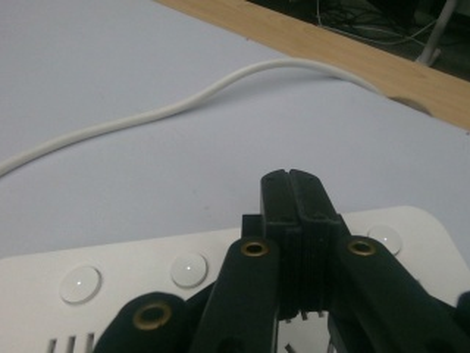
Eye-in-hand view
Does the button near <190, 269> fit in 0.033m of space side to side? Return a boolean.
true
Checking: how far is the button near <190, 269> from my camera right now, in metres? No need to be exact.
I'd say 0.13m.
